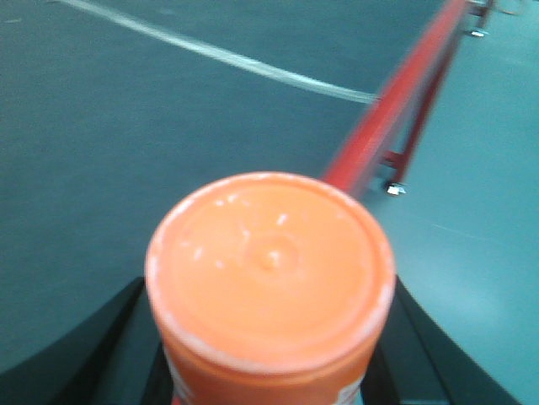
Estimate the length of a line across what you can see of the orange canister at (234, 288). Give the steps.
True size ~ 4.8 cm
Opposite edges: (147, 288), (393, 288)
Size in the image = 393 - 147 = 246 px
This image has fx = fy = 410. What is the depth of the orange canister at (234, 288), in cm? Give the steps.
Depth = focal length * true size / size in the image = 410 * 4.8 / 246 = 8.0 cm
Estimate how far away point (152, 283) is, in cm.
8.2
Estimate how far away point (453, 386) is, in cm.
7.1
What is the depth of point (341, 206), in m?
0.095
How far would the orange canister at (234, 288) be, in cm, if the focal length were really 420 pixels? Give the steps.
Depth = focal length * true size / size in the image = 420 * 4.8 / 246 = 8.2 cm
